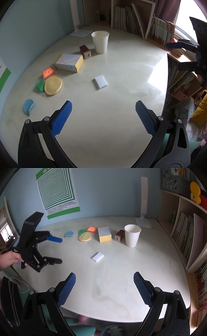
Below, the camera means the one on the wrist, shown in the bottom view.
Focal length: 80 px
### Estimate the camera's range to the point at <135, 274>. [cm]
approx. 10.5 centimetres

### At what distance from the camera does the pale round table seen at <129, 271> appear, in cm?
approx. 26.6 centimetres

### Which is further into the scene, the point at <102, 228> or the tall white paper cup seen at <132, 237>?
the point at <102, 228>

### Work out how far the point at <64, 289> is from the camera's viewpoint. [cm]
approx. 7.5 centimetres

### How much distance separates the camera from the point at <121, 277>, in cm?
approx. 25.5 centimetres

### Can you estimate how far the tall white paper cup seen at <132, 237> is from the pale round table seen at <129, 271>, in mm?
approx. 134 millimetres

